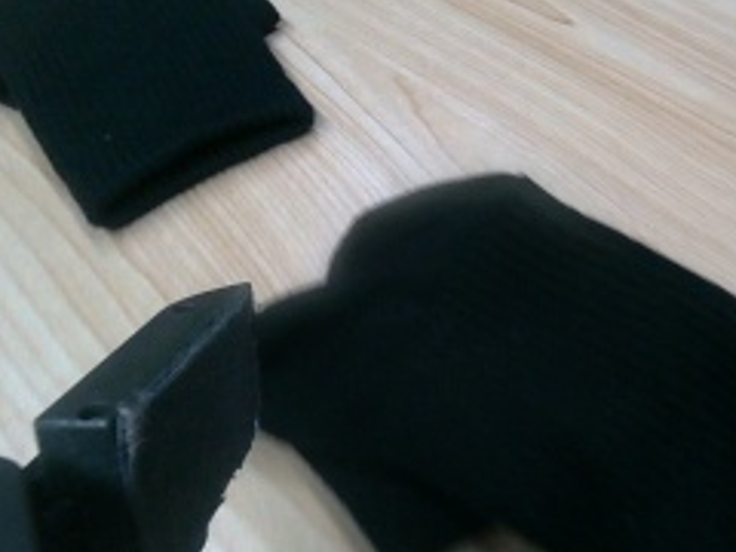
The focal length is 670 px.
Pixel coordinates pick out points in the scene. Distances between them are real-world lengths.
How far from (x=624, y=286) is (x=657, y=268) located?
0.010 m

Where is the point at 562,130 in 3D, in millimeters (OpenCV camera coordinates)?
(59, -44, 197)

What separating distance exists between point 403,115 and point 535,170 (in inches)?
1.82

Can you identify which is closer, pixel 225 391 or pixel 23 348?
pixel 225 391

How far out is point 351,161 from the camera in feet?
0.663

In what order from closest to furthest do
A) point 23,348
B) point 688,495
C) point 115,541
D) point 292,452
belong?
point 115,541
point 688,495
point 292,452
point 23,348

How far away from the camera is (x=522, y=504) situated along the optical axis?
13.3 centimetres

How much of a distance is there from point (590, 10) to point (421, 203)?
109mm

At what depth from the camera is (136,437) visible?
68 mm

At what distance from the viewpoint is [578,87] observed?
0.206 meters

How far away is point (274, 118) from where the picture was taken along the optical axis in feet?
0.671

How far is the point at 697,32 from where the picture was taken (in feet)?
0.695

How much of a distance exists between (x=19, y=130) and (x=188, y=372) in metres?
0.185

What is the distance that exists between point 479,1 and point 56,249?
160 mm

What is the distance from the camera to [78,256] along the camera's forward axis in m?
0.197

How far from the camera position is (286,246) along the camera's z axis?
0.619ft

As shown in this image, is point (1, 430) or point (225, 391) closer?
point (225, 391)

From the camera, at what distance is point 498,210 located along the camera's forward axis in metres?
0.160

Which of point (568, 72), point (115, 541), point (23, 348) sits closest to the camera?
point (115, 541)

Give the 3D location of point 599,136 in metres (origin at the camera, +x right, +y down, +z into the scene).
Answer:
(0.069, -0.042, 0.194)

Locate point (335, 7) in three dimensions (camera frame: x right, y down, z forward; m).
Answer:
(-0.011, -0.096, 0.243)

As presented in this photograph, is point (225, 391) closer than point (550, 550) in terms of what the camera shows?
Yes
